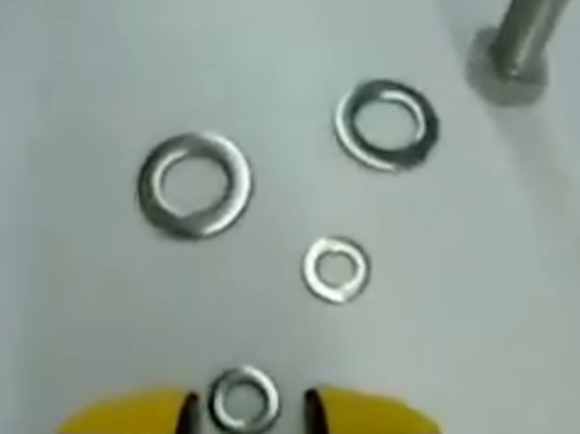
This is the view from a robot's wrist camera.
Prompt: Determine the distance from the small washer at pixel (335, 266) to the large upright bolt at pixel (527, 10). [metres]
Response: Around 0.101m.

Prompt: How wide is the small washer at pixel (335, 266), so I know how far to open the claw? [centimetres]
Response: Around 1.9cm.

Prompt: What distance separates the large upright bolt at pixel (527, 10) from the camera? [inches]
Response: Around 5.5in.

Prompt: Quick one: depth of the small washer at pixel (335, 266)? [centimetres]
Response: Around 14.5cm.

